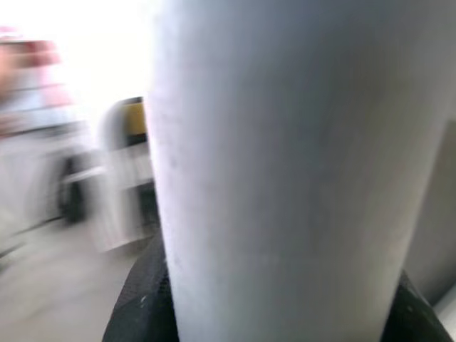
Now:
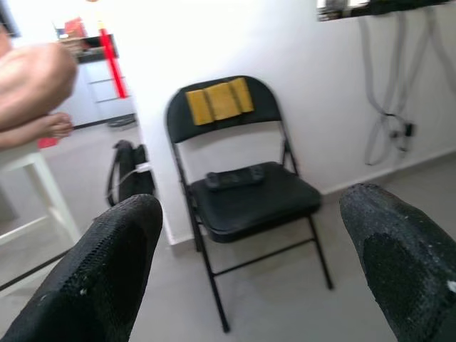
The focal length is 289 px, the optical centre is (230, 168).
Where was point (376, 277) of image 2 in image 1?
on the gripper
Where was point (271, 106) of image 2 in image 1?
hidden
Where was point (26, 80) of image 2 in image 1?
out of view
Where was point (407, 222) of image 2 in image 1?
on the gripper
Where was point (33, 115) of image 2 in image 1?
out of view
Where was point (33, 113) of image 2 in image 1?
out of view
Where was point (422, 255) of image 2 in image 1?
on the gripper
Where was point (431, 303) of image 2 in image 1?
on the gripper
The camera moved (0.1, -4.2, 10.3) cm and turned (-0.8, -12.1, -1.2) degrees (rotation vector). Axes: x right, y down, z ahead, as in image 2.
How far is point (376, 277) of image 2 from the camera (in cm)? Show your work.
Match in image 1: it moves with the camera, so can't triangulate
Depth ≈ 8.0 cm
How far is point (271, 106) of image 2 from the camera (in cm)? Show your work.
Match in image 1: hidden, so can't triangulate
Depth ≈ 103.6 cm
